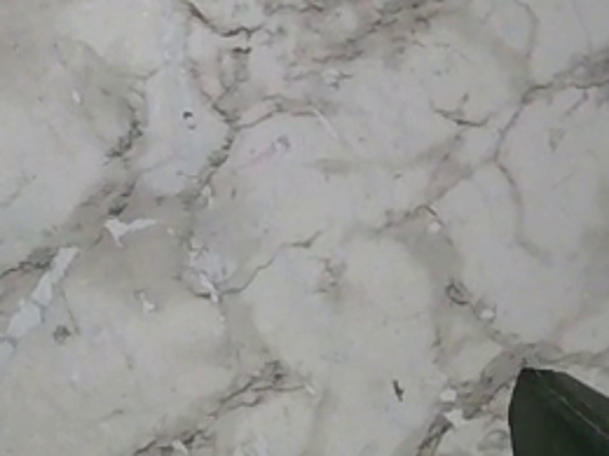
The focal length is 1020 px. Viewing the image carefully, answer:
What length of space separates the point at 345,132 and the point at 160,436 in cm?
13.0

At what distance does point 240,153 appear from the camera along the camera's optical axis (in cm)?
35.5

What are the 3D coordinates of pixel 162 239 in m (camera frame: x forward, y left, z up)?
(0.338, 0.048, -0.004)

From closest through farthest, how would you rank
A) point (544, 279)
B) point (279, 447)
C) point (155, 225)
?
point (155, 225), point (279, 447), point (544, 279)

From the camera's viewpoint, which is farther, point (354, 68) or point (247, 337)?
point (354, 68)

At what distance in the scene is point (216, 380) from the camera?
0.350m

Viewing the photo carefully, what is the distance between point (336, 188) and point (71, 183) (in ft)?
0.337

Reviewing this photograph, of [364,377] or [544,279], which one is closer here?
[364,377]

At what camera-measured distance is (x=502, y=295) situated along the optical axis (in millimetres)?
425

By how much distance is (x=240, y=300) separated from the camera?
0.355m

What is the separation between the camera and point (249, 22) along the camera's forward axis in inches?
14.06

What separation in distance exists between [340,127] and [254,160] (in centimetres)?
4.0

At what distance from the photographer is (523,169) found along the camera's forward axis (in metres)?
0.431

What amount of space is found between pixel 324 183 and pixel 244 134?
0.038 meters

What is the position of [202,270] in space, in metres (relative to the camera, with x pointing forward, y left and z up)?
(0.347, 0.035, -0.015)

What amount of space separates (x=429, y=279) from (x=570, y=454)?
11.04 inches

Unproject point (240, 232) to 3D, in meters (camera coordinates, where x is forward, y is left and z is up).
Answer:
(0.355, 0.023, -0.002)

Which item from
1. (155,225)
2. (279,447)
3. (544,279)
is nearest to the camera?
(155,225)

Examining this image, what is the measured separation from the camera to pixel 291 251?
367 millimetres

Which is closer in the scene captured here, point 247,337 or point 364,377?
point 247,337

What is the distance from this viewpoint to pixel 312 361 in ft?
1.219

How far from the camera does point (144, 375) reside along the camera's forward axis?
1.098 ft

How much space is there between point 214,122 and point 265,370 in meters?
0.089
